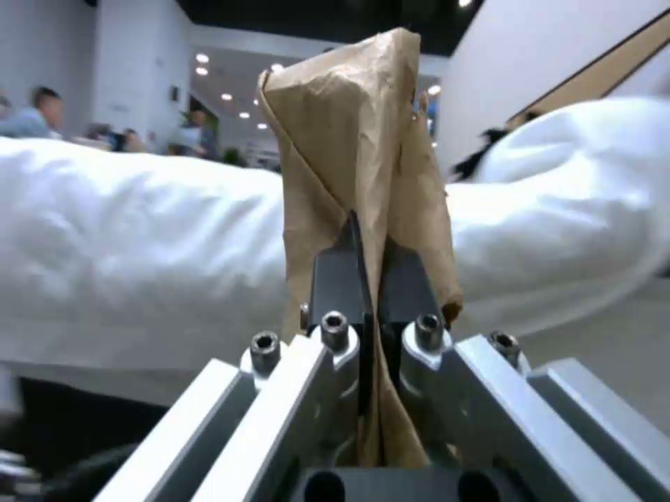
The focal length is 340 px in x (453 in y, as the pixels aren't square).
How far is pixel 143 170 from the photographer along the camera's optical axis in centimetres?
40.4

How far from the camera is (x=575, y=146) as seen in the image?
456 mm

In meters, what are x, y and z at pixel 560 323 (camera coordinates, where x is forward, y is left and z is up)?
(0.341, -0.229, -0.056)

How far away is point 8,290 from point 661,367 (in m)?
0.706

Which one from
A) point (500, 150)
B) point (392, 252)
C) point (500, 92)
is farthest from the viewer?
point (500, 92)

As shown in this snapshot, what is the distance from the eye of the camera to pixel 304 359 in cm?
7.7

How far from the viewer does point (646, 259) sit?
34.1 centimetres

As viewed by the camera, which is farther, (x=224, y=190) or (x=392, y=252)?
(x=224, y=190)

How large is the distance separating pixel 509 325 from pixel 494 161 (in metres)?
0.317

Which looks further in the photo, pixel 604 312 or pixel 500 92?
pixel 500 92

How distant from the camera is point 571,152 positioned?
0.463 m

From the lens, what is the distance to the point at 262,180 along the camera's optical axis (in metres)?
0.428

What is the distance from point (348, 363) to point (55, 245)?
1.346 ft

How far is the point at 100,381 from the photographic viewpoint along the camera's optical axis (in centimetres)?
40.3

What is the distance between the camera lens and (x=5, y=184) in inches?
14.92

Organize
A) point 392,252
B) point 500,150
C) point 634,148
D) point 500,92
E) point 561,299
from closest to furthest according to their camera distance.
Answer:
point 392,252 → point 561,299 → point 634,148 → point 500,150 → point 500,92

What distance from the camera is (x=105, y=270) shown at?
0.358 meters

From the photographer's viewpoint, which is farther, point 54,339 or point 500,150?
point 500,150

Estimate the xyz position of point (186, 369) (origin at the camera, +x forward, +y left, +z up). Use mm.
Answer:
(365, 161, -96)

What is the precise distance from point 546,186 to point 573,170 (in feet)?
0.167

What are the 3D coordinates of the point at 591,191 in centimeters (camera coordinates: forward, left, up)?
(36.5, -28.0, 4.9)

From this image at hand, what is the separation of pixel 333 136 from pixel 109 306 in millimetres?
341

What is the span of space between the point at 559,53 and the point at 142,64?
5.080 m
